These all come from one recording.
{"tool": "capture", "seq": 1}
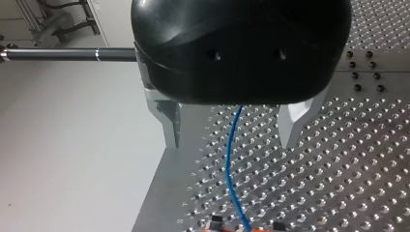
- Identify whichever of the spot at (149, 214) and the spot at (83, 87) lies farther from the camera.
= spot at (83, 87)
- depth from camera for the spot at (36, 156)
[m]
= 1.4
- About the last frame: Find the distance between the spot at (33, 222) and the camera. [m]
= 1.1
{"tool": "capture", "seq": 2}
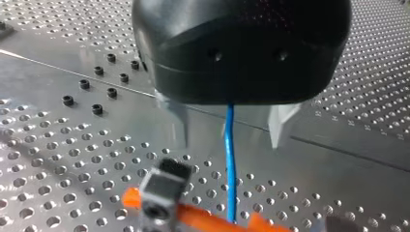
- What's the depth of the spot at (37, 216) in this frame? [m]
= 0.2
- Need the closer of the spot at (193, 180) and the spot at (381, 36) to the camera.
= spot at (193, 180)
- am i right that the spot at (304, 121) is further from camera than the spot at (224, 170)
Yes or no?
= Yes.
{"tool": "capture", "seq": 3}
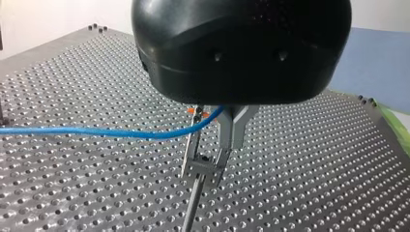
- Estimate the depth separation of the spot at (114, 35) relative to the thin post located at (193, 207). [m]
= 0.6
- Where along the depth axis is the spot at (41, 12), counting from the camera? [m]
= 1.3
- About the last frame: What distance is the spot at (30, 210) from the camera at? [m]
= 0.3
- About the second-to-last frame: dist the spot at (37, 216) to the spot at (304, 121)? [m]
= 0.3
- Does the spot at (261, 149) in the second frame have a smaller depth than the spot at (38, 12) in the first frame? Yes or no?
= Yes.
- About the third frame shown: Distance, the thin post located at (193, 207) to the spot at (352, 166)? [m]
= 0.4
